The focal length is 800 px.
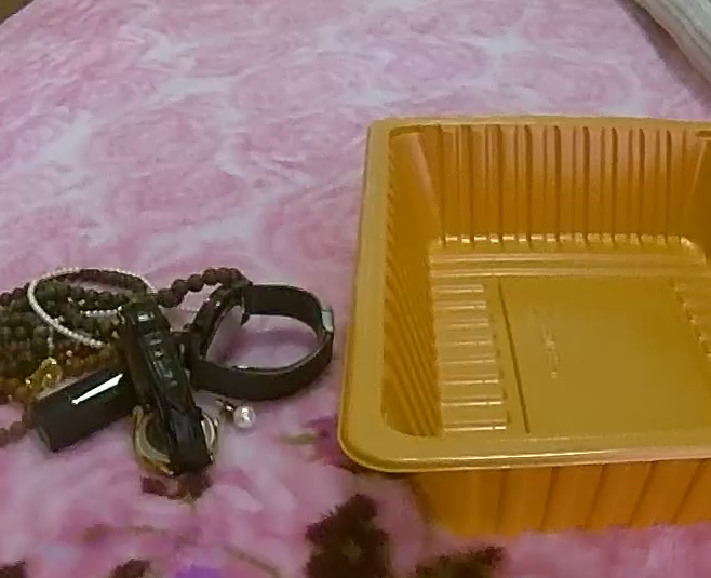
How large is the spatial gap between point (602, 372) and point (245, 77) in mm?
486

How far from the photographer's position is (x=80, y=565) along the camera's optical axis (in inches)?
10.29

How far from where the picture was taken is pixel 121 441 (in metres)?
0.320

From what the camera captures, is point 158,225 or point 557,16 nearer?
point 158,225

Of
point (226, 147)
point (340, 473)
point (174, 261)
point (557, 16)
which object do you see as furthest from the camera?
point (557, 16)

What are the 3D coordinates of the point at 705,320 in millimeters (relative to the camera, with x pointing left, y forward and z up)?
(-167, 363, -10)

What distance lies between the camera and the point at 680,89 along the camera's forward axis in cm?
62.8

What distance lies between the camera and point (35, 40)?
890 millimetres

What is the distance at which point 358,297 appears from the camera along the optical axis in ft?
0.929

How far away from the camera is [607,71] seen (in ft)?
2.170

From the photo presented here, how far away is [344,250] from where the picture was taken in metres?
0.442

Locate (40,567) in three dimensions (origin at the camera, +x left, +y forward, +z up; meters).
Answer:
(0.114, 0.261, -0.096)

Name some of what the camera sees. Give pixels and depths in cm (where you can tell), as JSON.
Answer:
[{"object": "thin silver bangle", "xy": [65, 308]}, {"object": "orange plastic tray", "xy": [582, 460], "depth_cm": 21.2}, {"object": "small black cylinder", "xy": [79, 407], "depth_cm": 32.1}]

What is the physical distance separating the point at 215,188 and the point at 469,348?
0.242 meters

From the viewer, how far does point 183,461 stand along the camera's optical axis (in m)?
0.298

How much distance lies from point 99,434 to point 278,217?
19.9cm

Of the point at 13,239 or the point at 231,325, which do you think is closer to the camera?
the point at 231,325

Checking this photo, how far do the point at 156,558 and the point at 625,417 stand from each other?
0.190m
